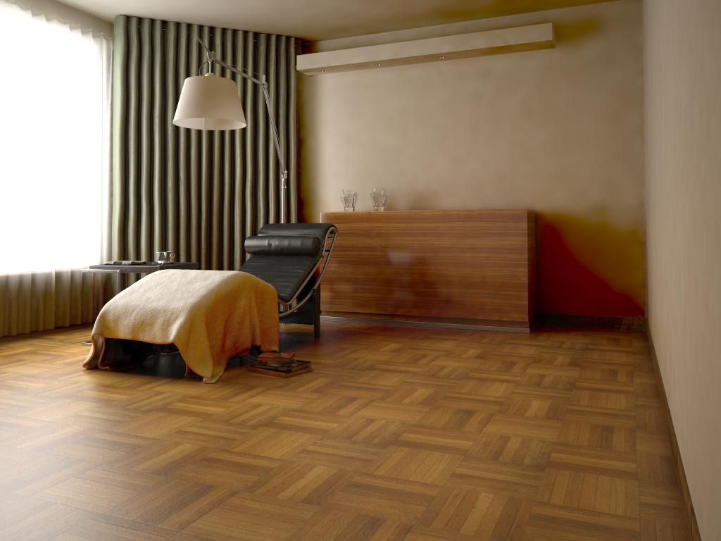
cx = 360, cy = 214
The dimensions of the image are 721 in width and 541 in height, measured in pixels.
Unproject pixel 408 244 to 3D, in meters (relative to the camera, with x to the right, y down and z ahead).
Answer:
(0.38, 0.24, 4.84)

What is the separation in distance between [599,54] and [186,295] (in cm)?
352

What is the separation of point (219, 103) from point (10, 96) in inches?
63.7

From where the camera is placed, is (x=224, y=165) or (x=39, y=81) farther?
(x=224, y=165)

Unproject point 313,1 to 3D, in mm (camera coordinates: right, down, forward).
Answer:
(-354, -1608, 4704)

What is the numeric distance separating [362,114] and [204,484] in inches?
161

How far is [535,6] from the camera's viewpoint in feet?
15.8

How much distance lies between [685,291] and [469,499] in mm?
799

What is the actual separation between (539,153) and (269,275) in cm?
231

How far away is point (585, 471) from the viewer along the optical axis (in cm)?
191

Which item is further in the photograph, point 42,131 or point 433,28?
point 433,28

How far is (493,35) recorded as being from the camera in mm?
4828

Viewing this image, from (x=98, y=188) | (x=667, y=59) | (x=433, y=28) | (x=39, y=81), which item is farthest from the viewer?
(x=433, y=28)

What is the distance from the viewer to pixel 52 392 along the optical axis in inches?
112

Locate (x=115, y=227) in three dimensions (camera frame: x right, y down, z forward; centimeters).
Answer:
(-196, 11, 497)

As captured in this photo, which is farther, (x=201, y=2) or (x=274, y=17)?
(x=274, y=17)

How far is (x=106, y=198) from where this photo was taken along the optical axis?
4979mm

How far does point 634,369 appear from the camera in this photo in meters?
3.31

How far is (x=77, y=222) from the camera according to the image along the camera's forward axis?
186 inches

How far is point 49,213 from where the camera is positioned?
4480 mm

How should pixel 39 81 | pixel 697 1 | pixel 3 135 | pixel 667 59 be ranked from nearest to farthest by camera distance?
pixel 697 1, pixel 667 59, pixel 3 135, pixel 39 81

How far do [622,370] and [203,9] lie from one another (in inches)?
154

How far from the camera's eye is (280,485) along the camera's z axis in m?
1.81
